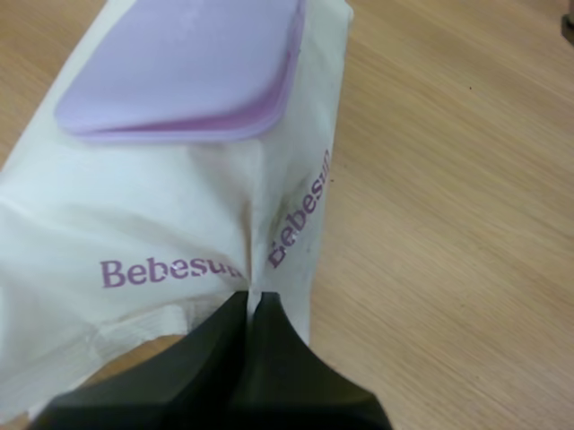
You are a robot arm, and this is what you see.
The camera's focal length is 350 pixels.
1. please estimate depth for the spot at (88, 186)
105 mm.
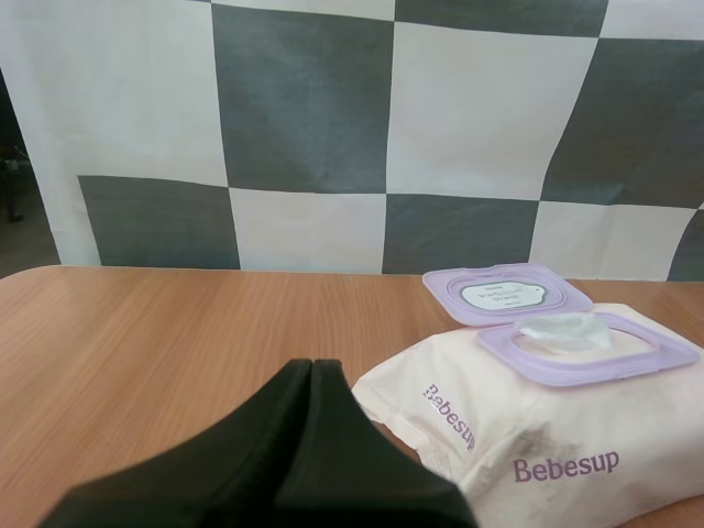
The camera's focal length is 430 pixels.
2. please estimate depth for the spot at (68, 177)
421 mm.
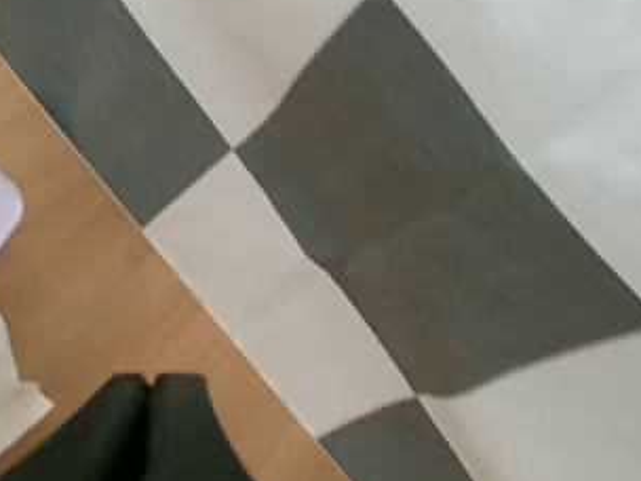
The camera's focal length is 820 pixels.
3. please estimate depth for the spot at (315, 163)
376 mm.
